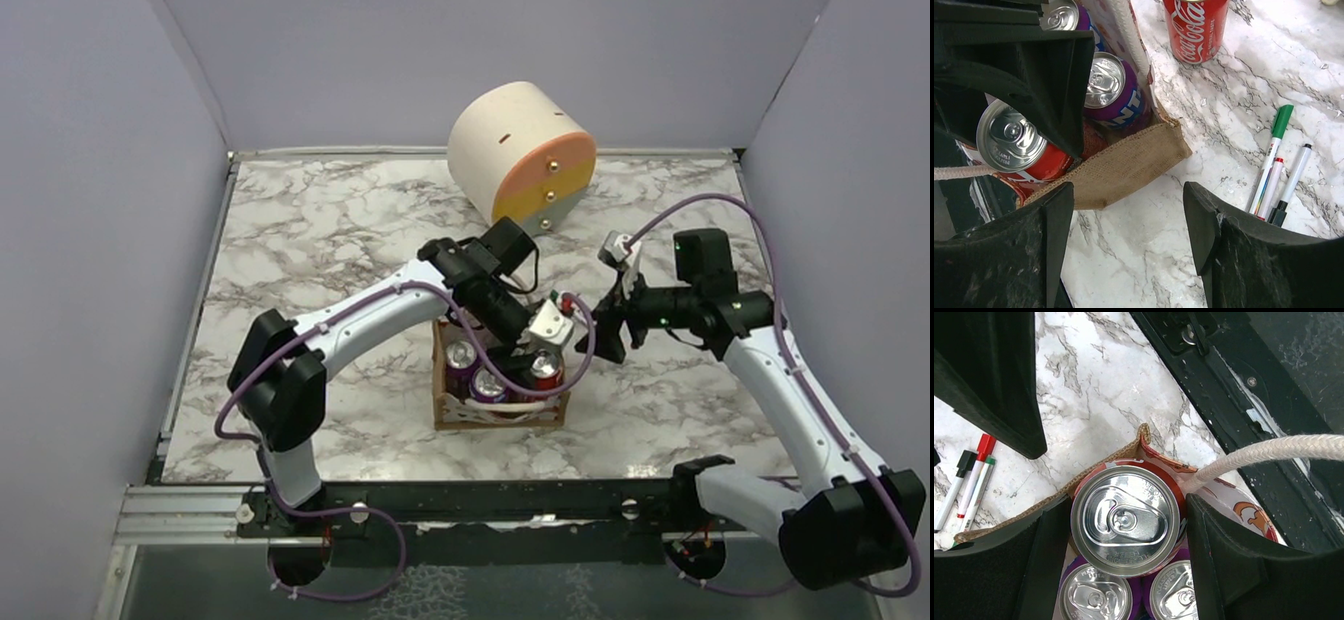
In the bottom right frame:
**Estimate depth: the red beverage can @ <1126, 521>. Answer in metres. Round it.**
I'd say 0.12 metres.

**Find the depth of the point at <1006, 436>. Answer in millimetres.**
It's roughly 104 millimetres from the lens.

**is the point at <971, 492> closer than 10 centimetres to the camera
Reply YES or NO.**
NO

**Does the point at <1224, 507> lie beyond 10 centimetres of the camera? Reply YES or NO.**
YES

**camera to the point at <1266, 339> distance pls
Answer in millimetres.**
Depth: 325 millimetres.

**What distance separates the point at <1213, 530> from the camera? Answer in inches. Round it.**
Somewhere near 4 inches.

